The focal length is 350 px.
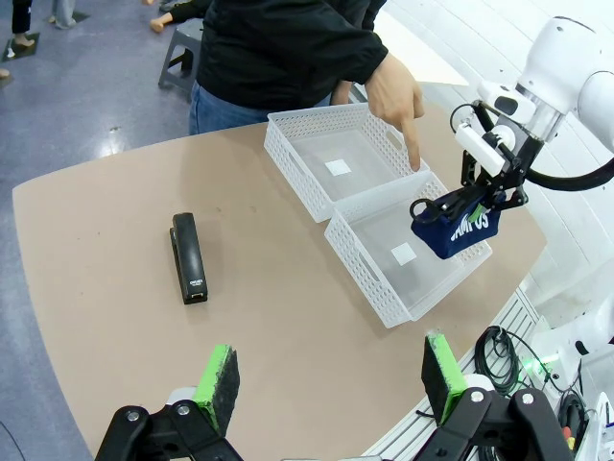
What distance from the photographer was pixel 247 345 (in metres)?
0.442

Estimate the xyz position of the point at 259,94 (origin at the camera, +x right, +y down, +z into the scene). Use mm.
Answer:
(-110, -315, 655)

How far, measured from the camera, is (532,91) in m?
0.336

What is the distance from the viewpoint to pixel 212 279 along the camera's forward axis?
46.9 cm

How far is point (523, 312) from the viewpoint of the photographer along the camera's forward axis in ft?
3.061

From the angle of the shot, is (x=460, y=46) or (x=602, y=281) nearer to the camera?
(x=602, y=281)

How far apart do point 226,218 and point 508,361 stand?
2.671ft

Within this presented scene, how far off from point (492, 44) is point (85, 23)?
119.13 inches

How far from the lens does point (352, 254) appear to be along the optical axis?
53.5 centimetres

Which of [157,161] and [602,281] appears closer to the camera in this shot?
[157,161]

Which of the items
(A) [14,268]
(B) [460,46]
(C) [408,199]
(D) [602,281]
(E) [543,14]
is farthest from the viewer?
(B) [460,46]

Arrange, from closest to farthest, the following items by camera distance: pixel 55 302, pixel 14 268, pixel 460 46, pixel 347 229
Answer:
pixel 55 302 → pixel 347 229 → pixel 14 268 → pixel 460 46

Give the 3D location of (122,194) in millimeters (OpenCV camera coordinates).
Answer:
(-293, -83, 472)

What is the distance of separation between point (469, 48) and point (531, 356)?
75.37 inches

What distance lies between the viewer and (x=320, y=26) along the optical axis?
0.430 m

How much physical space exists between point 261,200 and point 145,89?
1774 mm

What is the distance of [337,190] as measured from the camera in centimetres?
65.0

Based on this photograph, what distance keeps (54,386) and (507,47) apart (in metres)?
2.808

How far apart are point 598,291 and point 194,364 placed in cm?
219.3

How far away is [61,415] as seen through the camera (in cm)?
91.5

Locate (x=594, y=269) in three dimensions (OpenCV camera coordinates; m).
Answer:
(1.690, 0.124, 1.596)

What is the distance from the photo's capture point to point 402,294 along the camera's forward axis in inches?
23.20

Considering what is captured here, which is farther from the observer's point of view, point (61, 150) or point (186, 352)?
point (61, 150)
